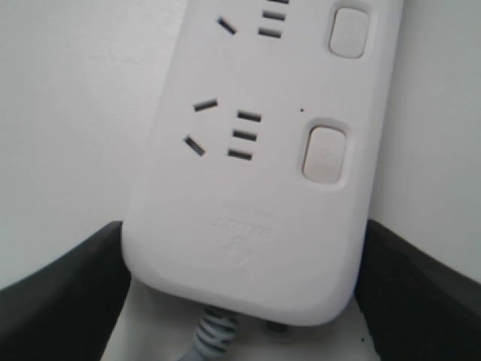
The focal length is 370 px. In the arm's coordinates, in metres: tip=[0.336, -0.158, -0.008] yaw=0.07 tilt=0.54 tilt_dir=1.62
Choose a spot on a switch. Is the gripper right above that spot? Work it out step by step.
Switch: at (325, 154)
Where the gripper would land: (244, 262)
Offset right in the picture ≈ 0.024 m
Offset up in the picture ≈ 0.033 m
Picture right, in the arm's axes = (cos(yaw), sin(yaw)) = (cos(0.07), sin(0.07)) = (0.998, 0.070)
Picture up, in the arm's axes = (-sin(yaw), cos(yaw)) = (-0.070, 0.998)
Move = offset right · picture right + offset up · picture up = 0.024 · (0.998, 0.070) + 0.033 · (-0.070, 0.998) = (0.022, 0.035) m
Target = tip + move = (0.336, -0.158) + (0.022, 0.035) = (0.358, -0.123) m
Length of the move = √(0.022² + 0.035²) = 0.041 m
Lined up (within 0.02 m)? 0.041 ≥ 0.02, so no
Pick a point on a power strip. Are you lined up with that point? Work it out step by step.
Power strip: at (248, 188)
Where the gripper would land: (244, 262)
Offset right in the picture ≈ 0.001 m
Offset up in the picture ≈ 0.023 m
Picture right, in the arm's axes = (cos(yaw), sin(yaw)) = (cos(0.07), sin(0.07)) = (0.998, 0.070)
Picture up, in the arm's axes = (-sin(yaw), cos(yaw)) = (-0.070, 0.998)
Move = offset right · picture right + offset up · picture up = 0.001 · (0.998, 0.070) + 0.023 · (-0.070, 0.998) = (-0.001, 0.023) m
Target = tip + move = (0.336, -0.158) + (-0.001, 0.023) = (0.335, -0.135) m
Length of the move = √((-0.001)² + 0.023²) = 0.023 m
Lined up (within 0.02 m)? 0.023 ≥ 0.02, so no
